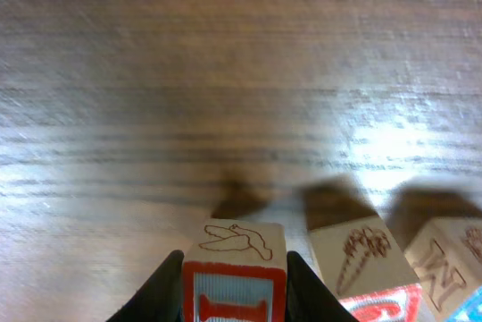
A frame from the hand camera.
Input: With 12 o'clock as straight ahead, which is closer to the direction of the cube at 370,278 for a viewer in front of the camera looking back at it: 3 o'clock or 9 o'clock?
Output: 9 o'clock
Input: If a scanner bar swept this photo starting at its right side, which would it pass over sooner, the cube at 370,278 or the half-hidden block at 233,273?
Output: the cube
